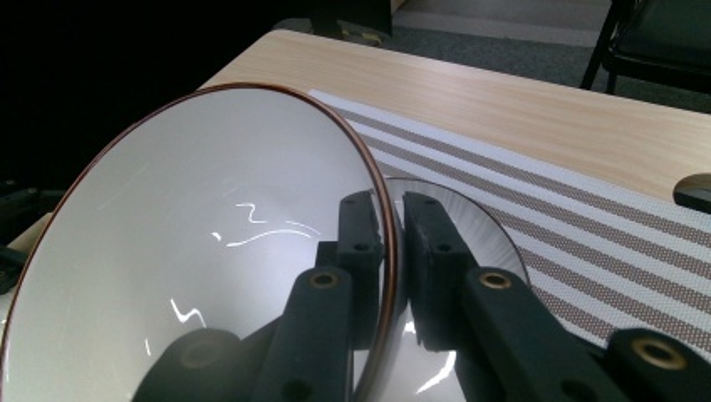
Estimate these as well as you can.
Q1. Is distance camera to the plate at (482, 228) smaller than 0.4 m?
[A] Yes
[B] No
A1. [A] Yes

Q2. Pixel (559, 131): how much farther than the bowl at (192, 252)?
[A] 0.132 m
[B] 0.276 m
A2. [A] 0.132 m

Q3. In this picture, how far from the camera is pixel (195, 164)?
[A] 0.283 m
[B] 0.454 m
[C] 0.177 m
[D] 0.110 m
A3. [C] 0.177 m

